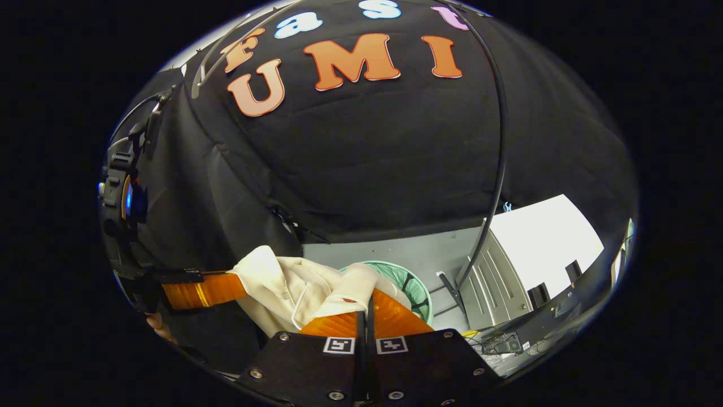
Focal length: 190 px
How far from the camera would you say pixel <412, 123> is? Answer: The camera is 72.8 centimetres from pixel <412, 123>.
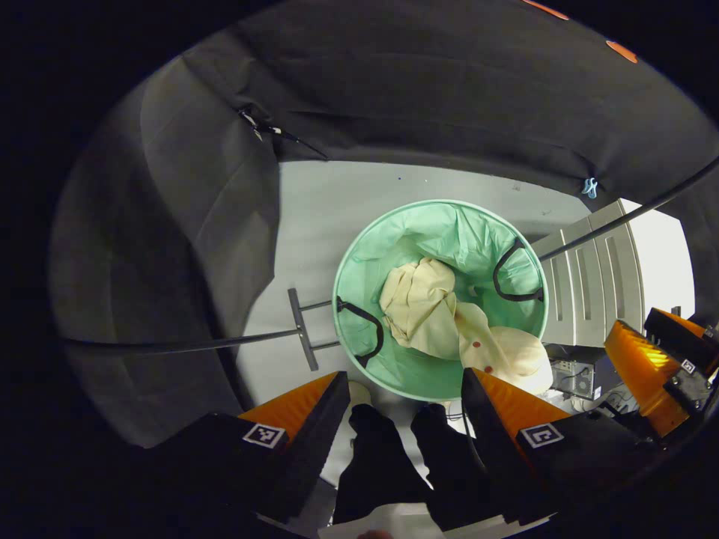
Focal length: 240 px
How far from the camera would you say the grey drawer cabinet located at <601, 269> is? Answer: The camera is 38.8 centimetres from the grey drawer cabinet located at <601, 269>.
